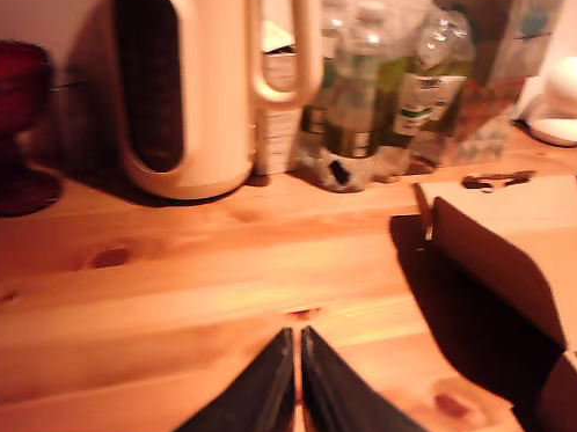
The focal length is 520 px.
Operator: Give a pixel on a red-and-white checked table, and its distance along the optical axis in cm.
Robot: No red-and-white checked table in view, so I can't say.
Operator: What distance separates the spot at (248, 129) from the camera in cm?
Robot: 55.6 centimeters
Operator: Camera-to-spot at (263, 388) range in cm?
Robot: 9.4 centimeters
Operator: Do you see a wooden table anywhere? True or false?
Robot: true
